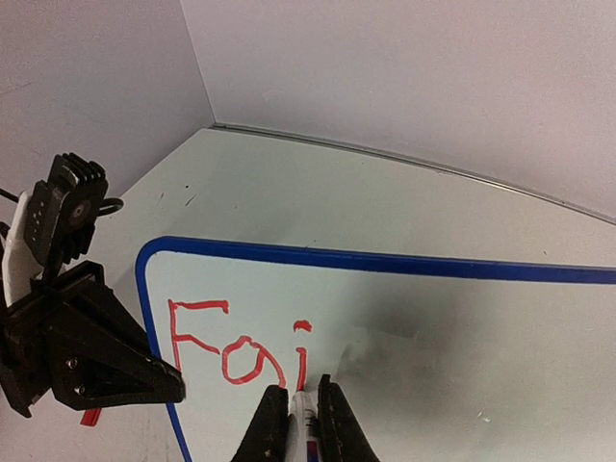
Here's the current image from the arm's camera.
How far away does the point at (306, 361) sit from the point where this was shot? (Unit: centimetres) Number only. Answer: 13.0
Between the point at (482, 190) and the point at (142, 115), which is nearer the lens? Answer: point at (482, 190)
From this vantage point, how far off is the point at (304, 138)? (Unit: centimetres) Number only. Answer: 58.3
